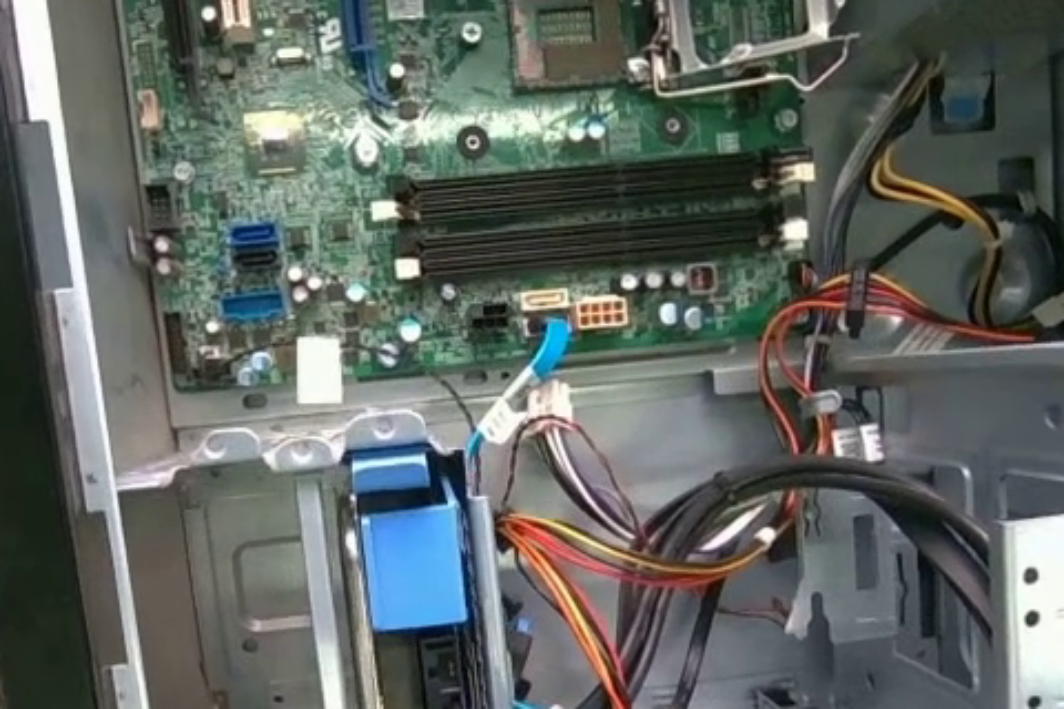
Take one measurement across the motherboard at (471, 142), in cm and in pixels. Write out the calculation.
Real span ≈ 25.2 cm
Edges: (141, 163), (799, 123)
Span in pixels = √((799 - 141)² + (163 - 123)²) = 659 px
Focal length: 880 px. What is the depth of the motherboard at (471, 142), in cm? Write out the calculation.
Distance from the camera = focal length · real span / span in pixels = 880 · 25.2 / 659 = 33.7 cm
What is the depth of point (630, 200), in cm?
33.4
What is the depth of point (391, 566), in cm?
19.8
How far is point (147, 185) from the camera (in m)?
0.321
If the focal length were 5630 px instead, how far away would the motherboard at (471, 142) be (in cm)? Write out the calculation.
Distance from the camera = focal length · real span / span in pixels = 5630 · 25.2 / 659 = 215.3 cm
